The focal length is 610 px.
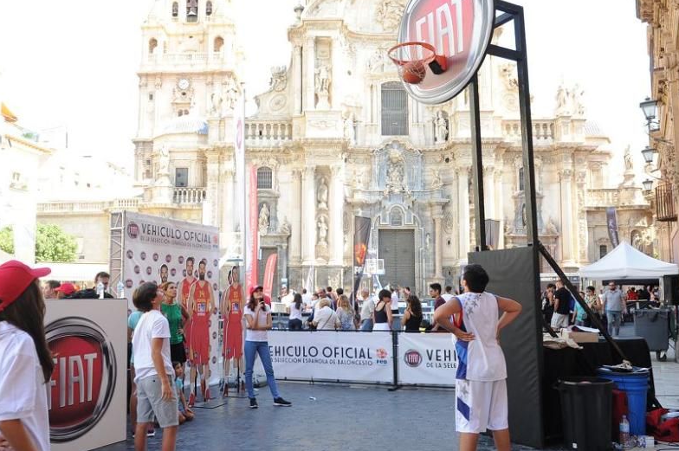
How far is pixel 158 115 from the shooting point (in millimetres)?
51403

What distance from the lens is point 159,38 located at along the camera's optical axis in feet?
177

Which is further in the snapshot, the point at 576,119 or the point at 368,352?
the point at 576,119

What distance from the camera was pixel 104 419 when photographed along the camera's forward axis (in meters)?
7.34

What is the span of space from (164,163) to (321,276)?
11.7 m

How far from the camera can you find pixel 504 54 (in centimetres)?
791

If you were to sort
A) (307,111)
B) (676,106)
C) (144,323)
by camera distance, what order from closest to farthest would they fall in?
(144,323)
(676,106)
(307,111)

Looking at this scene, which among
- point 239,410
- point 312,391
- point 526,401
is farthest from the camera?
point 312,391

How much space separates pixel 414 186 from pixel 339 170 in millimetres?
4497

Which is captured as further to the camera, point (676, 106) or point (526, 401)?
point (676, 106)

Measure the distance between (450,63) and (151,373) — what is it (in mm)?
5212

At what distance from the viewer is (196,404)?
10.1 metres

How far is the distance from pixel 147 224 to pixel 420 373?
5.92 meters

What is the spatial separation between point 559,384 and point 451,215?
1025 inches

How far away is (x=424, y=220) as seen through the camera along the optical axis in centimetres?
3349

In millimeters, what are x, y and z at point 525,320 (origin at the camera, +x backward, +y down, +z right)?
(-7304, 1122, 2179)

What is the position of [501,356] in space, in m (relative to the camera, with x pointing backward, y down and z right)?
(-6.00, 1.27, 1.57)

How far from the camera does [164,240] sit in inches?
412

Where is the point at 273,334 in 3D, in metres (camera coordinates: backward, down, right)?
(-13.15, 2.37, -1.44)

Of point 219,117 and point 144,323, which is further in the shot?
point 219,117

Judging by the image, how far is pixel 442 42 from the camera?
8095 mm

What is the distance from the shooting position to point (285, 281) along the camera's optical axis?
3093 cm

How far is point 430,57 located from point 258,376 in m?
7.89
